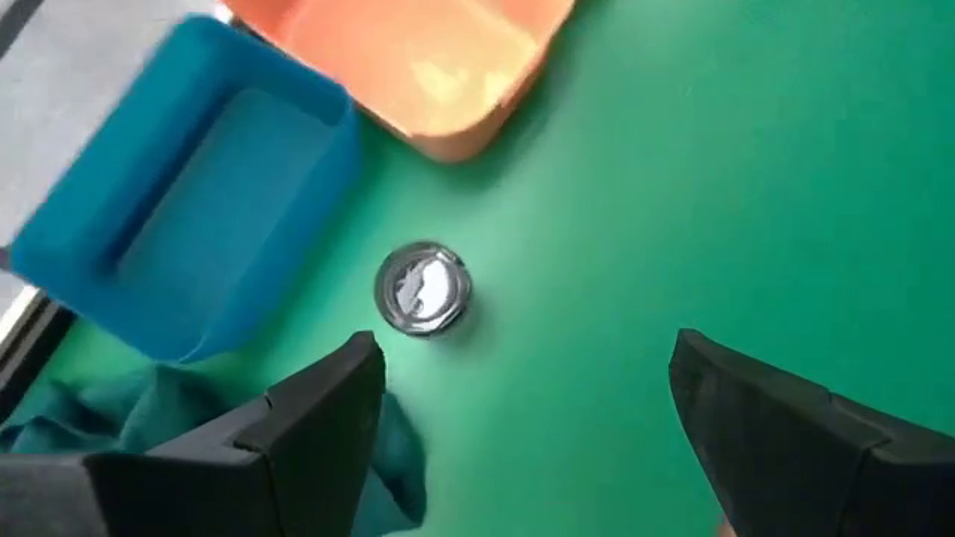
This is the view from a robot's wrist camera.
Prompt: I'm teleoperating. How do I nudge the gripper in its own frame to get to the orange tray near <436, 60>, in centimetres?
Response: Go 4.5 centimetres left, 8.1 centimetres up and 28.8 centimetres forward.

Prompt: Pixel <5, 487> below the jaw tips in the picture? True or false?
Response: True.

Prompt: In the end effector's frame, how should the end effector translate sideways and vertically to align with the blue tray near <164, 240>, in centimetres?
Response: The alignment correction needed for the blue tray near <164, 240> in the gripper's own frame is 23.1 centimetres left and 3.7 centimetres down.

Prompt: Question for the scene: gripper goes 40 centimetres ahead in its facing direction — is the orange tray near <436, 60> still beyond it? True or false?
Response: False.

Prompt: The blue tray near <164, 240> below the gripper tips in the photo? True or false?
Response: False.

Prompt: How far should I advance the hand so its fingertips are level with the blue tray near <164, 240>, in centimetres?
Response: Something like 22.3 centimetres.

